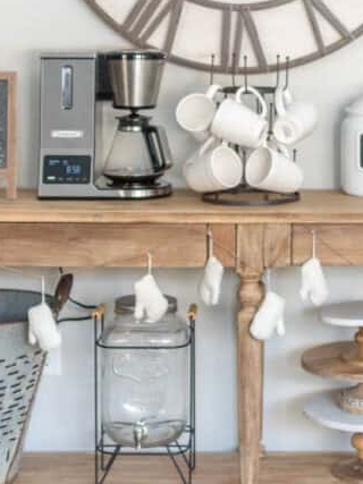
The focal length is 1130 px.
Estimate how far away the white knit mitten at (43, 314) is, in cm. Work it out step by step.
Endpoints: (41, 280), (60, 345)
True size ≈ 14.8 cm
Apparent size = sqrt((60 - 41)^2 + (345 - 280)^2) = 68 px
Distance from the camera = focal length * true size / apparent size = 1130 * 14.8 / 68 = 245.9 cm
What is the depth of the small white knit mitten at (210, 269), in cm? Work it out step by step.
Endpoints: (212, 233), (201, 303)
True size ≈ 15.3 cm
Apparent size = sqrt((212 - 201)^2 + (303 - 233)^2) = 71 px
Distance from the camera = focal length * true size / apparent size = 1130 * 15.3 / 71 = 243.5 cm
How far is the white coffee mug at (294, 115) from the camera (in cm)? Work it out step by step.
Endpoints: (287, 89), (287, 148)
True size ≈ 13.6 cm
Apparent size = 148 - 89 = 59 px
Distance from the camera = focal length * true size / apparent size = 1130 * 13.6 / 59 = 260.5 cm
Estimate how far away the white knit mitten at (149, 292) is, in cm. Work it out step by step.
Endpoints: (149, 253), (149, 323)
True size ≈ 15.3 cm
Apparent size = 323 - 253 = 70 px
Distance from the camera = focal length * true size / apparent size = 1130 * 15.3 / 70 = 247.0 cm
